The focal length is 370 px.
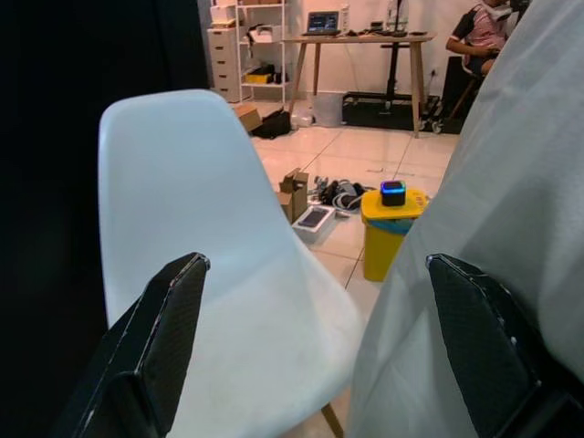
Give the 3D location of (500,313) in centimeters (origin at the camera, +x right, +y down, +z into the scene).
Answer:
(4.1, 1.9, 7.5)

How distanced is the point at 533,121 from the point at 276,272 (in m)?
0.703

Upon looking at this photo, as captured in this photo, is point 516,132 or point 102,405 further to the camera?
point 516,132

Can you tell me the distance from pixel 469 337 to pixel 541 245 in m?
0.025

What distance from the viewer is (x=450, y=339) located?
94mm

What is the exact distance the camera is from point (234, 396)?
54.9cm

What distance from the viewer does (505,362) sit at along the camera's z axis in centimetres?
7.0

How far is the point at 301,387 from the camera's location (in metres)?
0.566

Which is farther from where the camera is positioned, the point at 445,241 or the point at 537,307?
the point at 445,241

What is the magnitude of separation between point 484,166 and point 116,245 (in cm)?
61.8

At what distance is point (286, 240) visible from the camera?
2.579 feet

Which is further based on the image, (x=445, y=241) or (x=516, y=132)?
(x=445, y=241)

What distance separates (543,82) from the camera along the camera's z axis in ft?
0.313

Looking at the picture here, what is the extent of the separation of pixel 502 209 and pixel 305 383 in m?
0.544

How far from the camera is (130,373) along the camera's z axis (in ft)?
0.213

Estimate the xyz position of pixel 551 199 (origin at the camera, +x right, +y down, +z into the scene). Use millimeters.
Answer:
(53, -4, 78)

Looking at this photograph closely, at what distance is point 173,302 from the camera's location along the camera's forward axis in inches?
3.13

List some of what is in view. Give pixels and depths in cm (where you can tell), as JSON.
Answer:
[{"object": "pillow", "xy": [493, 209], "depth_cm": 9.7}, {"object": "yellow bin", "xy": [391, 228]}]
